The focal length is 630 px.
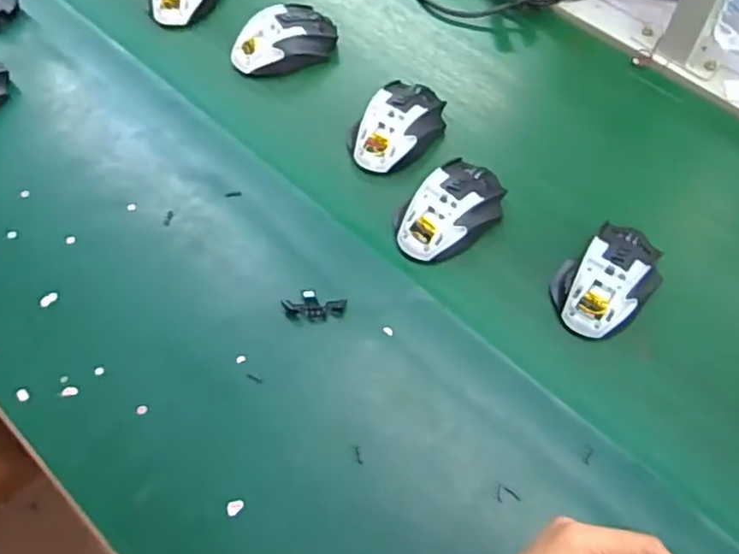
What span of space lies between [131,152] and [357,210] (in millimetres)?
229

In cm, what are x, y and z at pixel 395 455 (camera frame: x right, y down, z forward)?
(2.0, 13.1, 46.5)

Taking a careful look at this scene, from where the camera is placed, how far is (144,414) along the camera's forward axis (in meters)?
0.49

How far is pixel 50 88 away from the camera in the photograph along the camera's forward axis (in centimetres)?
68.6

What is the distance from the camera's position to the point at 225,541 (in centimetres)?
44.7

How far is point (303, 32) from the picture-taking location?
0.69 meters

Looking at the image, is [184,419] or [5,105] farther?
[5,105]

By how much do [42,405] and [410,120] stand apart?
1.301ft

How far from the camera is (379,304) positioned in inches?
21.20

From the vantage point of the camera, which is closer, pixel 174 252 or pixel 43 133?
pixel 174 252

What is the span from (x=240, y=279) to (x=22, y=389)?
182 mm

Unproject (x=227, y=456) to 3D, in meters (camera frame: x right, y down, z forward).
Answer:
(-0.102, 0.132, 0.475)

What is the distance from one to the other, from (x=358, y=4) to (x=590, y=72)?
0.29 m

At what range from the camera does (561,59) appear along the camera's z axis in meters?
0.73

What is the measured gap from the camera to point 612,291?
0.51 meters

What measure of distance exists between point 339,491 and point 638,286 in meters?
0.29

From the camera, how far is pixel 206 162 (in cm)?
63.2

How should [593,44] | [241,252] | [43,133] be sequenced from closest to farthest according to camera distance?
1. [241,252]
2. [43,133]
3. [593,44]

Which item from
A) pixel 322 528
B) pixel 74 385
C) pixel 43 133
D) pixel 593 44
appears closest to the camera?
pixel 322 528

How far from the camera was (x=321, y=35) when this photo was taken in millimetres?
704

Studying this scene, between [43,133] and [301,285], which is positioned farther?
[43,133]

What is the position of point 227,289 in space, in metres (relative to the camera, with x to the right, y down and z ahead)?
(-0.119, 0.011, 0.552)

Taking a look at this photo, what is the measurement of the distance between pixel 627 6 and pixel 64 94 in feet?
2.12
